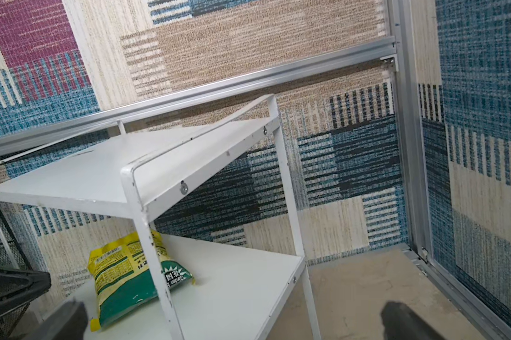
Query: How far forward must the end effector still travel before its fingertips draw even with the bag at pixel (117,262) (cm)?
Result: 25.8
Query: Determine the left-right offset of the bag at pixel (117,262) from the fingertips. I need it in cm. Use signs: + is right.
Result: -16.6
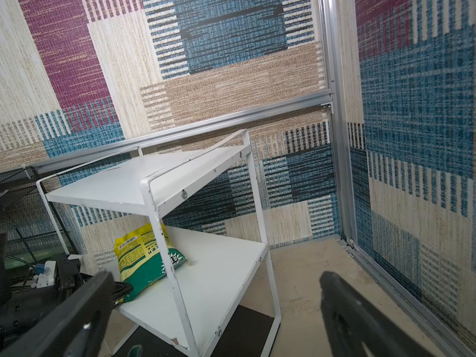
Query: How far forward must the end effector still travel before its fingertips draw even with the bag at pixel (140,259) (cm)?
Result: 21.6
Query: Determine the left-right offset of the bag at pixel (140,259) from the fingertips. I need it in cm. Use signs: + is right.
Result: -14.2
